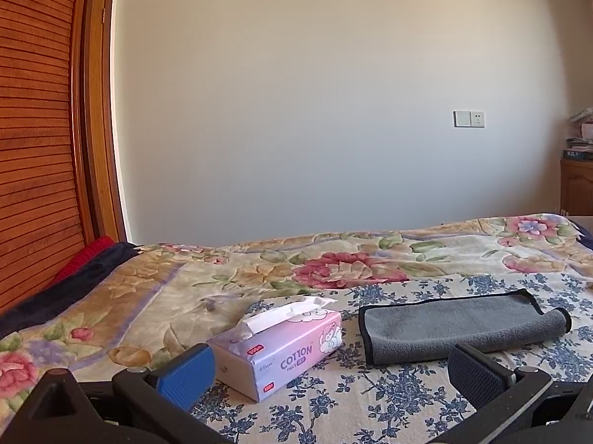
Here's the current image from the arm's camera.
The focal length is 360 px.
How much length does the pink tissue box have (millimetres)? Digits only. 154
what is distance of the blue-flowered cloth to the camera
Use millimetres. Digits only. 334
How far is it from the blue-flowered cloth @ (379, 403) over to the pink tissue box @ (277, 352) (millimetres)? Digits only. 114
